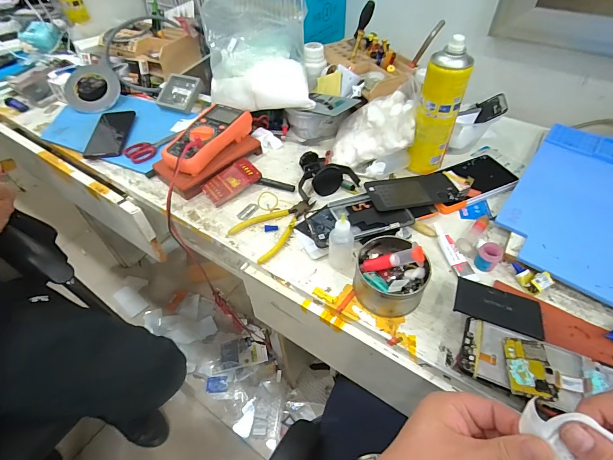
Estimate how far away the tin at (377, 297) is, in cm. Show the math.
Edges: (390, 236), (390, 318)
Actual span across the view ≈ 11.1 cm
Apparent span = 318 - 236 = 82 px
Focal length ≈ 340 px
Distance from the camera = focal length · actual span / apparent span = 340 · 11.1 / 82 = 46.0 cm
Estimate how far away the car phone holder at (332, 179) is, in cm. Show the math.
Edges: (298, 182), (359, 182)
Actual span across the view ≈ 11.1 cm
Apparent span = 359 - 298 = 61 px
Distance from the camera = focal length · actual span / apparent span = 340 · 11.1 / 61 = 61.9 cm
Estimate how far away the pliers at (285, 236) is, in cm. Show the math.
Edges: (315, 202), (257, 260)
Actual span across the view ≈ 13.8 cm
Apparent span = √((315 - 257)² + (260 - 202)²) = 82 px
Distance from the camera = focal length · actual span / apparent span = 340 · 13.8 / 82 = 57.2 cm
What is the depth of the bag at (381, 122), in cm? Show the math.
Edges: (331, 158), (417, 105)
Actual span across the view ≈ 18.8 cm
Apparent span = √((417 - 331)² + (158 - 105)²) = 101 px
Distance from the camera = focal length · actual span / apparent span = 340 · 18.8 / 101 = 63.3 cm
